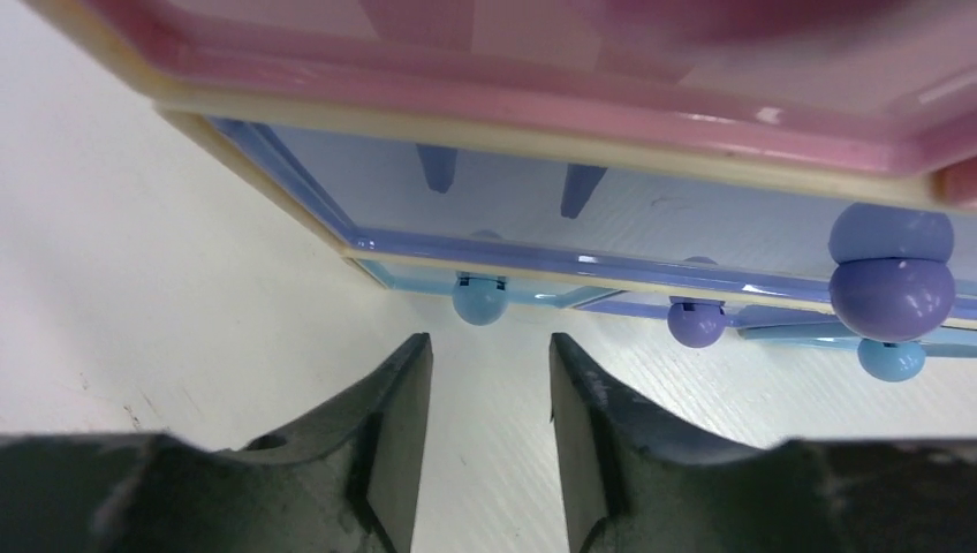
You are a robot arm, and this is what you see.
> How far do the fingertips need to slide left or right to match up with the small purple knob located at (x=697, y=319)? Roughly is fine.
Right: 7 cm
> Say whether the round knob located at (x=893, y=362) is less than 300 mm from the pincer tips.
Yes
